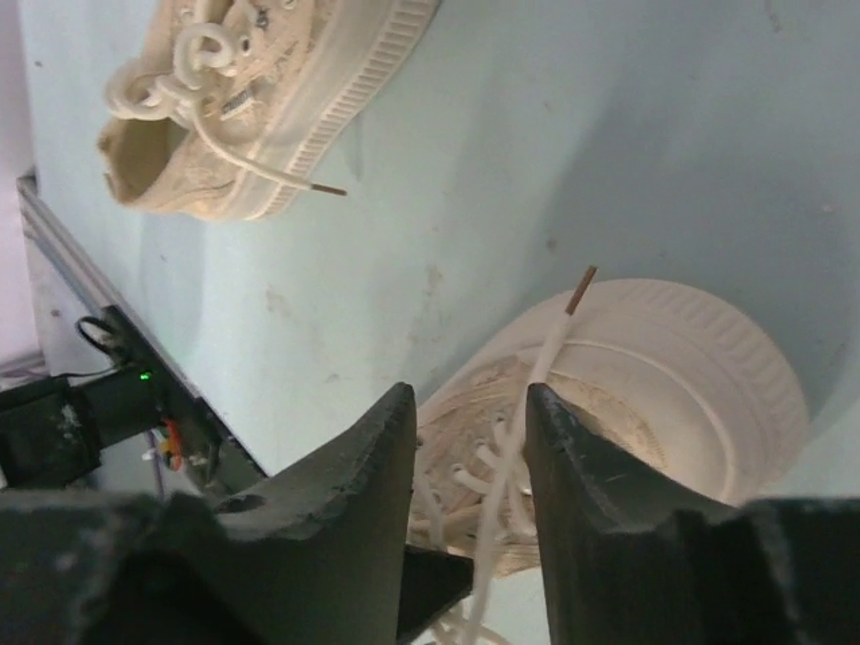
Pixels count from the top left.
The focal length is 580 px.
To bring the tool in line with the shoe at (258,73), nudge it left.
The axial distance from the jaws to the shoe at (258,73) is 0.15 m.
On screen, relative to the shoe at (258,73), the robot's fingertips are lower.
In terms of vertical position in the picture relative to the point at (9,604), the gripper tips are further up.
